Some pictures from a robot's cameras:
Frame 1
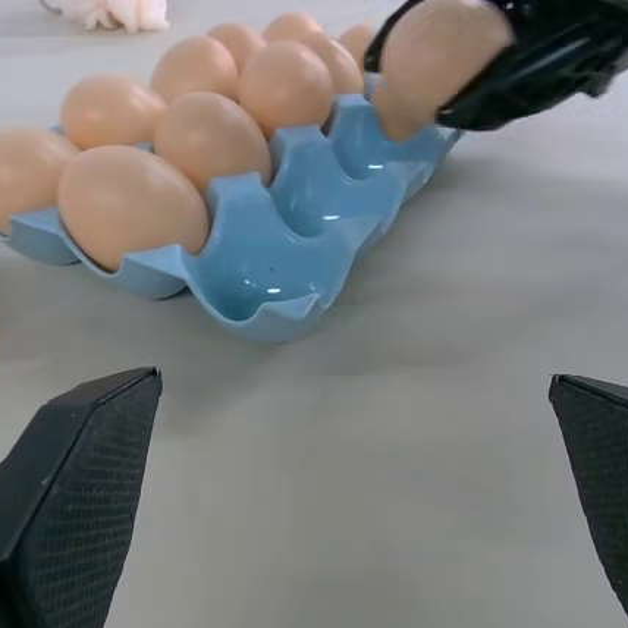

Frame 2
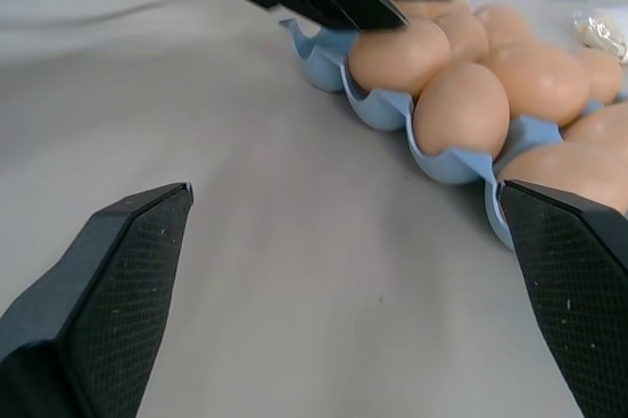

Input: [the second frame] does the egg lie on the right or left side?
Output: Right.
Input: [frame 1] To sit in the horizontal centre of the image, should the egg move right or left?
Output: Right.
